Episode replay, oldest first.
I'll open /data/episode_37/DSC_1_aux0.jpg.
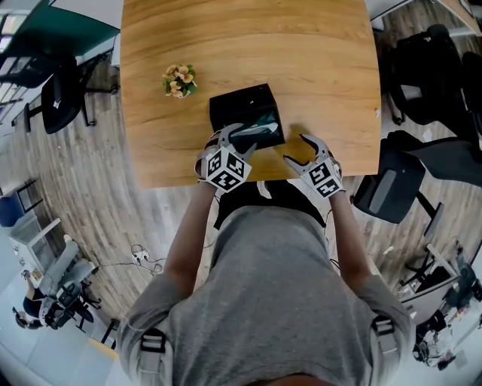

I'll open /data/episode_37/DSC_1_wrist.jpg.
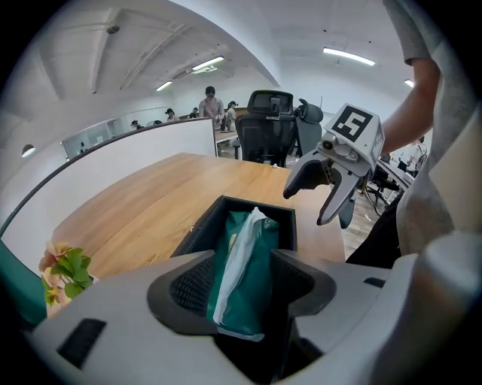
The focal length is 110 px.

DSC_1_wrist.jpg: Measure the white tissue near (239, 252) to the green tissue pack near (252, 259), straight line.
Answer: 0.6 inches
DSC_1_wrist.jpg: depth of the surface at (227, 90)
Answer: That's 131.5 inches.
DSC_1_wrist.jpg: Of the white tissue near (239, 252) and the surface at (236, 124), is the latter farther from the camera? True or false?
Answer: true
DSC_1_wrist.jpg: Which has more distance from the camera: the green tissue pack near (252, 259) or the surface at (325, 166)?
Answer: The surface at (325, 166), by depth.
